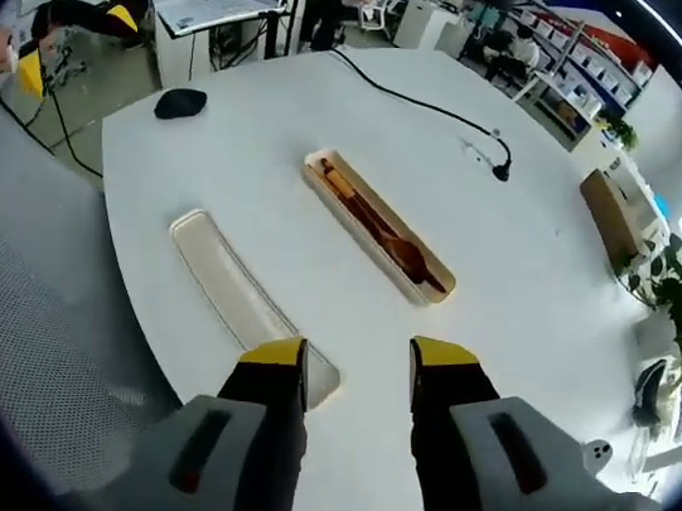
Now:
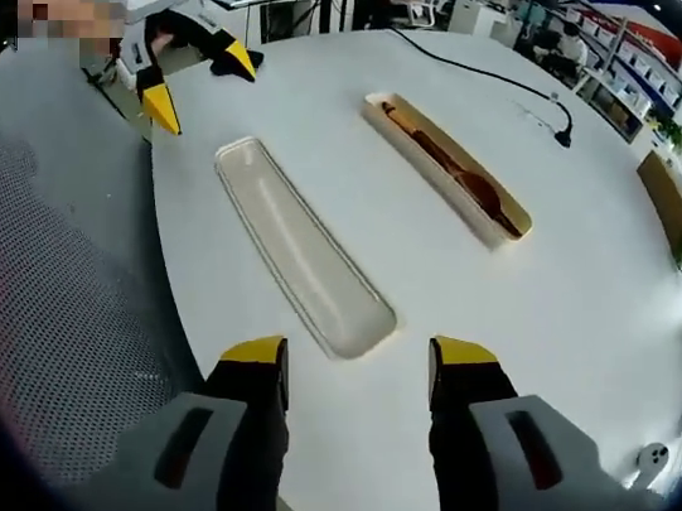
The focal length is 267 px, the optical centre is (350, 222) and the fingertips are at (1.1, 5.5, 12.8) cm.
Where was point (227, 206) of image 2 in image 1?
[188, 283]
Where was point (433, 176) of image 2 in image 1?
[365, 244]
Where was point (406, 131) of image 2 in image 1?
[342, 198]
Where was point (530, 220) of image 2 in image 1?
[454, 280]
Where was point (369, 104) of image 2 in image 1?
[309, 165]
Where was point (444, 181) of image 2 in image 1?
[374, 250]
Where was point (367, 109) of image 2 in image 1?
[306, 170]
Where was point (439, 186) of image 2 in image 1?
[371, 253]
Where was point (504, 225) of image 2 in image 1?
[432, 283]
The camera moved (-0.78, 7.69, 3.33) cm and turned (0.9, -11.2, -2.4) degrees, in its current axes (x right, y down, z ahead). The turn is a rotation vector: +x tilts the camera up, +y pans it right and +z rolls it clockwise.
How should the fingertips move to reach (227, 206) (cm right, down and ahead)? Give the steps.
In image 1: (188, 283)
Lens distortion: too large to triangulate
Depth ≈ 22.8 cm
Right of the camera ≈ -11.4 cm
Down from the camera ≈ -1.5 cm
Offset = (right, down, depth) - fingertips = (-11.4, -1.5, 22.8) - (1.1, 5.5, 12.8) = (-12.5, -7.0, 10.0) cm
Would closing now pinch that exact spot? no
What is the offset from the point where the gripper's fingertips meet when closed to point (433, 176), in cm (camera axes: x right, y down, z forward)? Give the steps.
In image 1: (365, 244)
Lens distortion: small
Without the rotation = (365, 244) rotated by (-0.9, 11.2, 2.4) degrees = (418, 251)
Shift in y = 251 - 176 = 75 px
Pixels from centre = 251 - 222 = 29 px
Depth = (focal length × move down - pixels from centre × move ahead) / shift = (267 × 7.69 - 29 × 3.33) / 75 = (2053.23 - 96.57) / 75 = 1956.66 / 75 = 26.1 cm
Right of the camera ≈ 8.4 cm
Down from the camera ≈ -4.7 cm
Offset = (right, down, depth) - fingertips = (8.4, -4.7, 26.1) - (1.1, 5.5, 12.8) = (7.3, -10.2, 13.3) cm
Would closing now pinch that exact spot? no
